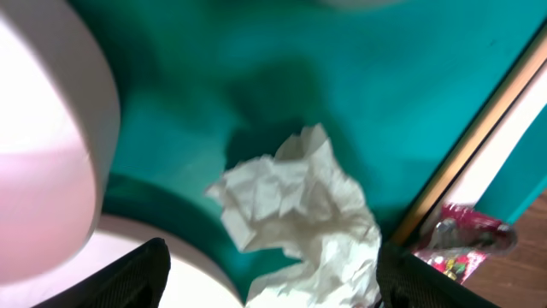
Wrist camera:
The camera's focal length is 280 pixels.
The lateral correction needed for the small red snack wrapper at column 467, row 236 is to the right.
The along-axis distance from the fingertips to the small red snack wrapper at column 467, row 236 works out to 35 millimetres.
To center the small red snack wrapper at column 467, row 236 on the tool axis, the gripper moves 98 millimetres to the right and 25 millimetres down.
